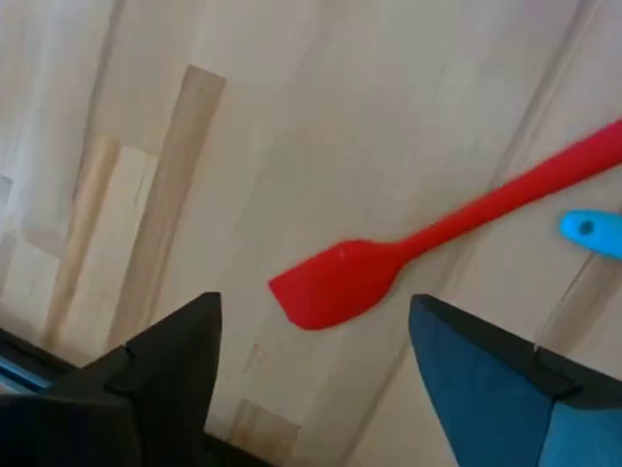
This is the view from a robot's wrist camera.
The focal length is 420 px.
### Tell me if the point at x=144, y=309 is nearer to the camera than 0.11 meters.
nope

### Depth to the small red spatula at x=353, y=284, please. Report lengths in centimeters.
22.1 centimeters

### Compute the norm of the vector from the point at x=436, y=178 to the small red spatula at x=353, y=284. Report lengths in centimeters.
6.7 centimeters

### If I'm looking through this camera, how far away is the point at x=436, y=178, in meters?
0.209 meters

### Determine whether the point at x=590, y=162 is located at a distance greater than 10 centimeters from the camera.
yep

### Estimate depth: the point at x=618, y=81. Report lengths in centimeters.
19.3 centimeters

